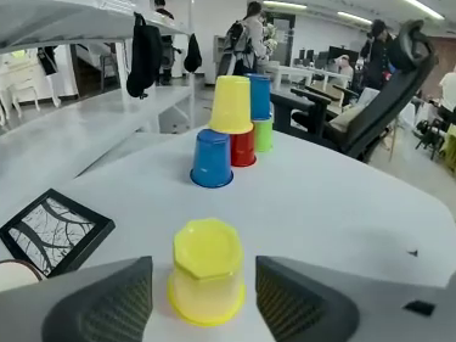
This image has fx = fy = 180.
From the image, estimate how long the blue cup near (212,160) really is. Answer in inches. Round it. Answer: The longest visible dimension of the blue cup near (212,160) is 3in.
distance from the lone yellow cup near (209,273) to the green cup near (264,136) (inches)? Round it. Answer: The estimated distance from the green cup near (264,136) to the lone yellow cup near (209,273) is 13in.
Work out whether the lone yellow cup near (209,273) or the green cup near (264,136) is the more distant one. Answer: Between the lone yellow cup near (209,273) and the green cup near (264,136), the more distant from the lens is the green cup.
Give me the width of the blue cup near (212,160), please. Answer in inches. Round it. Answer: A grasp on the blue cup near (212,160) requires a jaw opening of about 2in.
